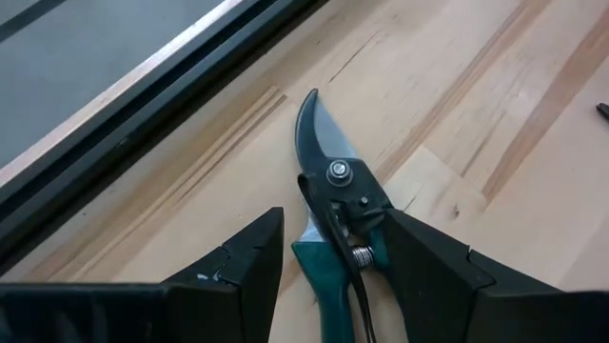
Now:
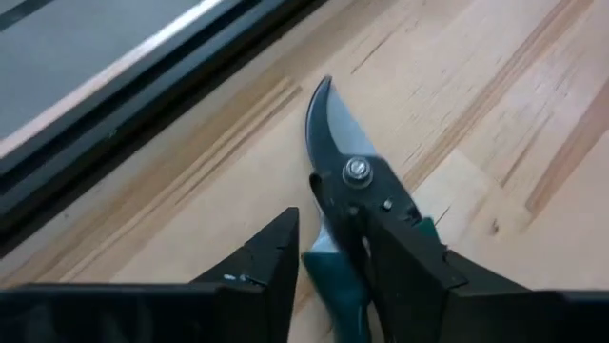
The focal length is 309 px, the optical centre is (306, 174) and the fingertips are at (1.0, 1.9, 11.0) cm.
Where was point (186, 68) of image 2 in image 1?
[185, 82]
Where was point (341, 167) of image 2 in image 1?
[325, 168]
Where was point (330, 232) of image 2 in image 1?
[316, 224]
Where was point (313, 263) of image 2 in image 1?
[301, 250]
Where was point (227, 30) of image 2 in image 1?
[221, 47]
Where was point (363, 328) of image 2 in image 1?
[343, 304]
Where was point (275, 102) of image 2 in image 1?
[264, 107]
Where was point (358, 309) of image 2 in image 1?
[339, 288]
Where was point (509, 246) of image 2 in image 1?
[469, 227]
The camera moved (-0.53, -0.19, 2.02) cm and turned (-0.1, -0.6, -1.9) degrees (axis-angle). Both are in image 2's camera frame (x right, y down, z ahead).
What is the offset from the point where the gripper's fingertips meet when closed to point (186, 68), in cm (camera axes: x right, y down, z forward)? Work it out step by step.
In image 1: (185, 82)
Lens distortion: small
Without the rotation = (185, 82) rotated by (0.1, 0.6, 1.9) degrees = (192, 78)
Parallax in y = 78 − 68 = 10 px
Pixels from centre = 78 − 174 = -96 px
Depth = (focal length × move down − pixels from centre × move ahead) ÷ parallax = (309 × (-0.19) − (-96) × 2.02) ÷ 10 = (-58.71 − (-193.92)) ÷ 10 = 135.21 ÷ 10 = 13.5 cm
Right of the camera = (x − centre x) × depth ÷ focal length = (186 − 306) × 13.5 ÷ 309 = -5.2 cm
Down from the camera = (y − centre y) × depth ÷ focal length = (68 − 174) × 13.5 ÷ 309 = -4.6 cm
Offset = (right, down, depth) − fingertips = (-5.2, -4.6, 13.5) − (1.0, 1.9, 11.0) = (-6.2, -6.5, 2.5) cm
Between the fingers? no
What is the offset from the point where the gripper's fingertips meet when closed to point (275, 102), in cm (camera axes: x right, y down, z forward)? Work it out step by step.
In image 1: (264, 107)
Lens distortion: small
Without the rotation = (264, 107) rotated by (0.1, 0.6, 1.9) degrees = (270, 105)
Parallax in x = 270 − 275 = -5 px, too small to triangulate
Depth ≈ 14.0 cm
Right of the camera = (x − centre x) × depth ÷ focal length = (275 − 306) × 14.0 ÷ 309 = -1.4 cm
Down from the camera = (y − centre y) × depth ÷ focal length = (102 − 174) × 14.0 ÷ 309 = -3.3 cm
Offset = (right, down, depth) − fingertips = (-1.4, -3.3, 14.0) − (1.0, 1.9, 11.0) = (-2.4, -5.2, 3.0) cm
Between the fingers? no
